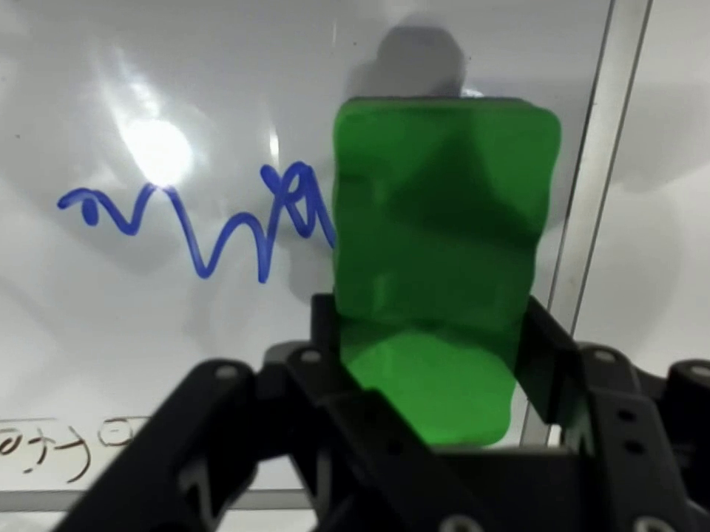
Question: Determine whether the spot at pixel (x=9, y=98) is located at a distance greater than 30 centimetres from the camera. Yes or no?
Answer: no

Question: Where in the image can you see a blue scribble?
Answer: (x=205, y=272)

Question: Find an eraser and give the pixel.
Answer: (x=442, y=213)

Question: Is the spot at pixel (x=29, y=205) nearer to the camera than the spot at pixel (x=445, y=135), or the other way round?
Answer: the spot at pixel (x=445, y=135)

